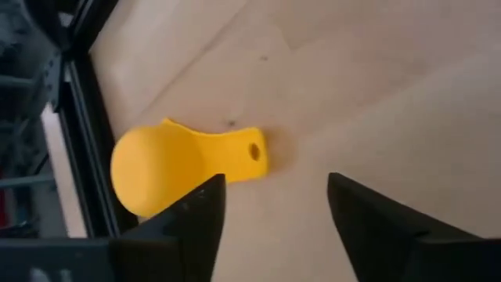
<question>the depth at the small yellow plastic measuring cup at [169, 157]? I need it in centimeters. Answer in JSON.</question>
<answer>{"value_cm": 15.9}</answer>
